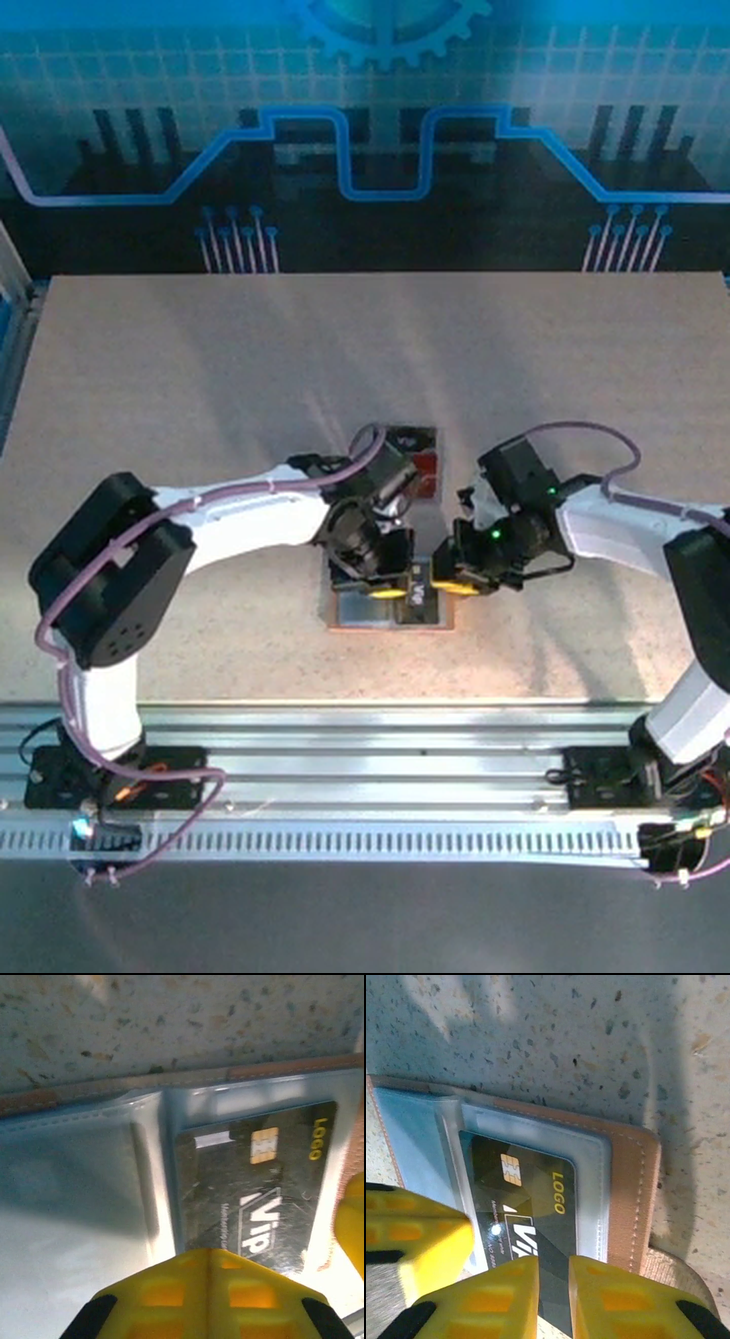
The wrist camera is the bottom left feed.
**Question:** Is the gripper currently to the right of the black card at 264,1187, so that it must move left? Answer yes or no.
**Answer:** no

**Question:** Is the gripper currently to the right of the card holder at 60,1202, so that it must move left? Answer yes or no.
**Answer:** yes

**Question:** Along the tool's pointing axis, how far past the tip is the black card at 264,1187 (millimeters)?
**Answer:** 15 mm

